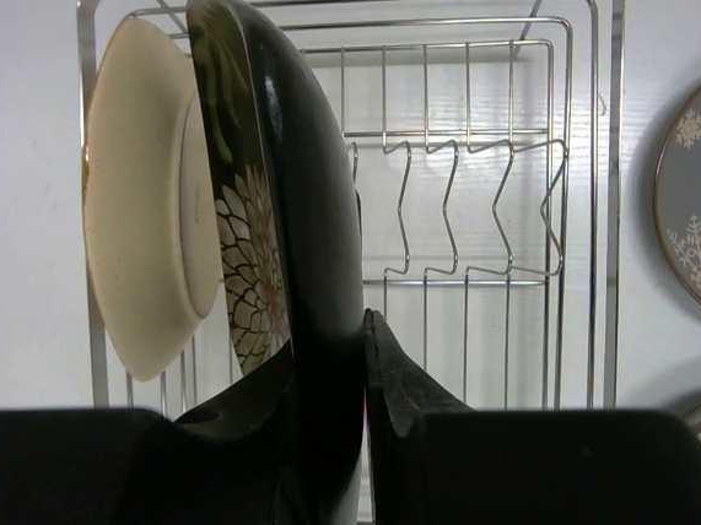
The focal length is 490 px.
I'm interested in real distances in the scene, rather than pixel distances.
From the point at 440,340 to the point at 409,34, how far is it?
23.9cm

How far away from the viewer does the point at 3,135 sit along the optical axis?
16.31 inches

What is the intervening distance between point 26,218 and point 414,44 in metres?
0.353

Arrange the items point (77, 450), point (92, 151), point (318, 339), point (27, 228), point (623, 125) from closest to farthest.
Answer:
1. point (77, 450)
2. point (318, 339)
3. point (92, 151)
4. point (623, 125)
5. point (27, 228)

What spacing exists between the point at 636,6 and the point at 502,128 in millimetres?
131

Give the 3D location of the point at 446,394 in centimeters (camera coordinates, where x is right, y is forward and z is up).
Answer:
(1.7, 8.3, -2.3)

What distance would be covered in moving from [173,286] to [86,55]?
0.172 metres

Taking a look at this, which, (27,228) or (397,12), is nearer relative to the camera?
(397,12)

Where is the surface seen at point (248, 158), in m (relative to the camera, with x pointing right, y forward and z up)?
(-0.030, 0.142, 0.030)

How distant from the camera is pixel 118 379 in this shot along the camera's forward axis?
0.416 m

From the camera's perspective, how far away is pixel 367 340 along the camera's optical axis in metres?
0.118

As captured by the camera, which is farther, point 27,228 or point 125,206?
point 27,228

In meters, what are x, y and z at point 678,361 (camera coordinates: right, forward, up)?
(0.250, 0.360, -0.075)

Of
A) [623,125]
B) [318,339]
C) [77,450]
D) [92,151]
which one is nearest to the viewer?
[77,450]

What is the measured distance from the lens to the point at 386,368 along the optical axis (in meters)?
0.098

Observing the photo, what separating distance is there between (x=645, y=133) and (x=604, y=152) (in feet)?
0.106

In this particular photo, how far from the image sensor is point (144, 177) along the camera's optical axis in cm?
19.9

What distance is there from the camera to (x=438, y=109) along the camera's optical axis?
1.213 feet

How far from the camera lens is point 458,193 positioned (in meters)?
0.373

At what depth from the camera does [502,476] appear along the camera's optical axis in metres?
0.031

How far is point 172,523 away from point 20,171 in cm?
47.0

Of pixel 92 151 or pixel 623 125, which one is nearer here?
pixel 92 151

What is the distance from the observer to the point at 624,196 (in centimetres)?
35.8
